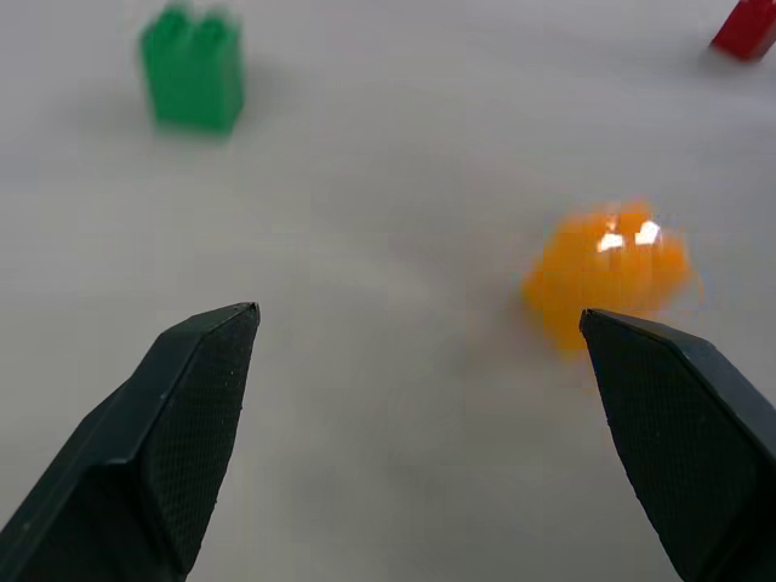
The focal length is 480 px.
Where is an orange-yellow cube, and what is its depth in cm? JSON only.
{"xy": [610, 260], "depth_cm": 14.1}
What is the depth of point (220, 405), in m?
0.078
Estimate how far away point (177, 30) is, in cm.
19.5
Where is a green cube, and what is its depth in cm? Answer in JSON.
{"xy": [192, 57], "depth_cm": 19.1}
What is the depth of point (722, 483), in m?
0.061
